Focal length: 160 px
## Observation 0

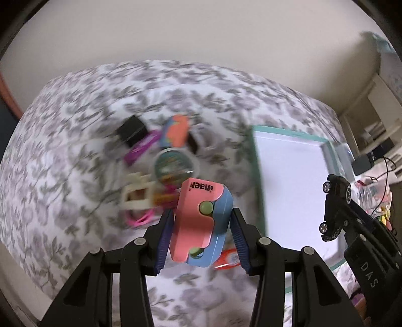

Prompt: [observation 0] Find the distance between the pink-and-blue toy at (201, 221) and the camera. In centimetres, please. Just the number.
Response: 10.6

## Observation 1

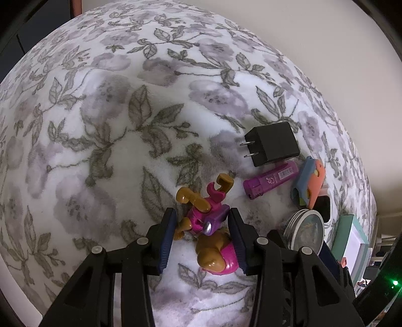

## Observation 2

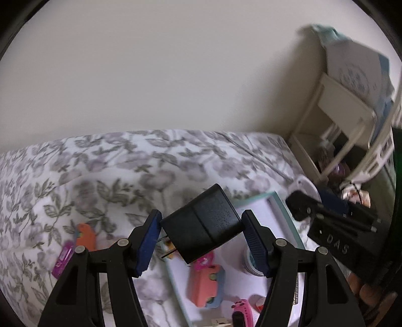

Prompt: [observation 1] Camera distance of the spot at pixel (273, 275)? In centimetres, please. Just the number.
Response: 5.0

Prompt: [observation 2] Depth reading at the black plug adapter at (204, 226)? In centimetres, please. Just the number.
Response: 9.8

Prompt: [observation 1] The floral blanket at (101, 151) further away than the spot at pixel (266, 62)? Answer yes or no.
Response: no

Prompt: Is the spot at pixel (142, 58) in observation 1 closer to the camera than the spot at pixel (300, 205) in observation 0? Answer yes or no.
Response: yes

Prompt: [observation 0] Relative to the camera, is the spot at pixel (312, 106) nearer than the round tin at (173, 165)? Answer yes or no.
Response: no

